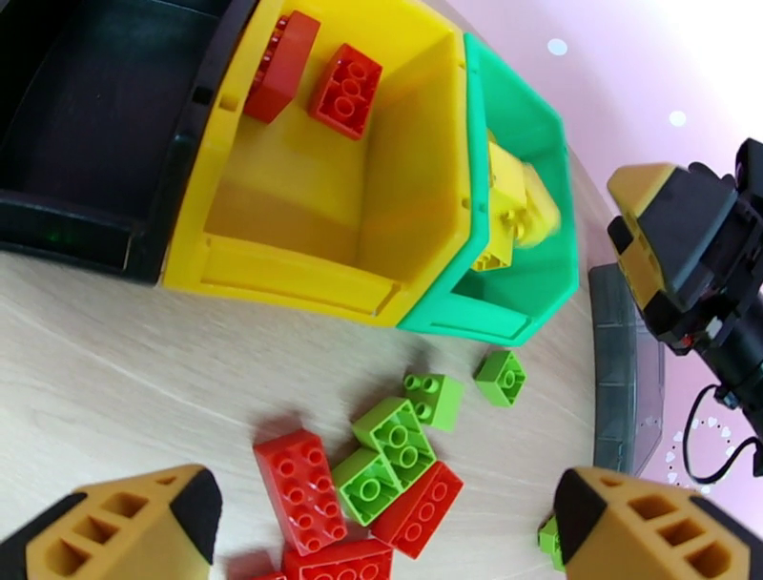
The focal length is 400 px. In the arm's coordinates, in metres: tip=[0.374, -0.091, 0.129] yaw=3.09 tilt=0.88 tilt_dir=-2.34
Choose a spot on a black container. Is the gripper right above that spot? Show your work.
Black container: pixel (95, 113)
Where the gripper would land: (237, 420)
Error right in the picture: about -0.096 m
Error up in the picture: about 0.144 m
Picture right, in the arm's axes = (cos(yaw), sin(yaw)) = (cos(3.09), sin(3.09)) = (-0.999, 0.052)
Picture up, in the arm's axes = (-sin(yaw), cos(yaw)) = (-0.052, -0.999)
Move = error right * picture right + error up * picture up = -0.096 * (-0.999, 0.052) + 0.144 * (-0.052, -0.999) = (0.088, -0.149) m
Goal = tip + move = (0.374, -0.091) + (0.088, -0.149) = (0.462, -0.240) m
Length of the move = sqrt(0.088^2 + (-0.149)^2) = 0.173 m
Lined up (within 0.02 m)? 0.173 >= 0.02, so no
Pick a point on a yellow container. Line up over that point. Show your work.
Yellow container: pixel (286, 191)
Where the gripper would land: (237, 420)
Error right in the picture: about 0.021 m
Error up in the picture: about 0.120 m
Picture right, in the arm's axes = (cos(yaw), sin(yaw)) = (cos(3.09), sin(3.09)) = (-0.999, 0.052)
Picture up, in the arm's axes = (-sin(yaw), cos(yaw)) = (-0.052, -0.999)
Move = error right * picture right + error up * picture up = 0.021 * (-0.999, 0.052) + 0.120 * (-0.052, -0.999) = (-0.027, -0.119) m
Goal = tip + move = (0.374, -0.091) + (-0.027, -0.119) = (0.347, -0.210) m
Length of the move = sqrt((-0.027)^2 + (-0.119)^2) = 0.122 m
Lined up to begin with (within 0.02 m)? 0.122 >= 0.02, so no
